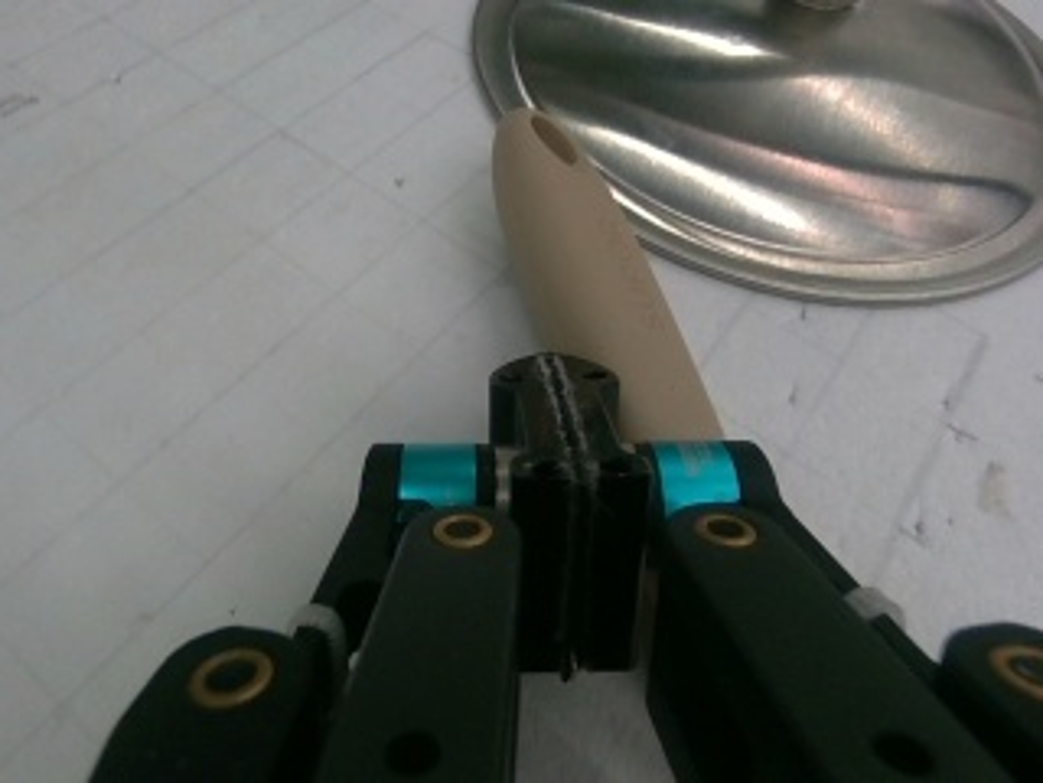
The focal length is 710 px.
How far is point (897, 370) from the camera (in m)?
0.13
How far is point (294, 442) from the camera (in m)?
0.11
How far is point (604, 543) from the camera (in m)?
0.07
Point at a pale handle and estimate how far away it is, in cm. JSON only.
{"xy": [594, 298], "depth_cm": 9.8}
